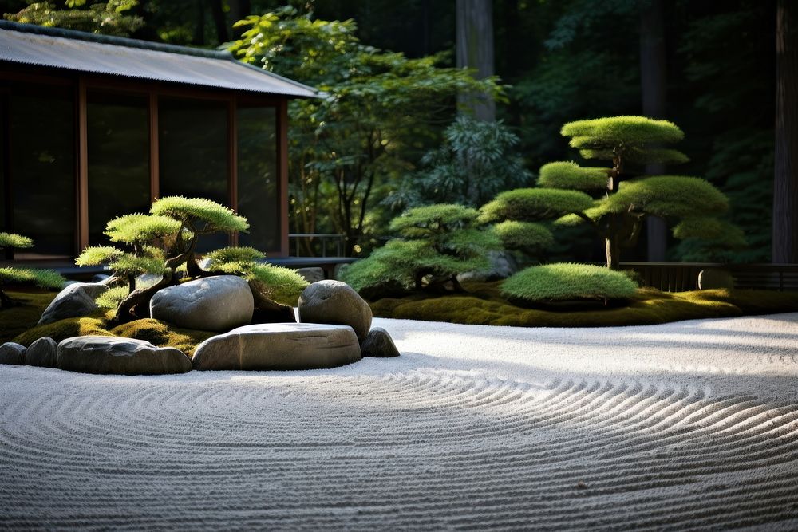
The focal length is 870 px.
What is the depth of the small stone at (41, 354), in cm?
559.0
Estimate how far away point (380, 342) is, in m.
6.078
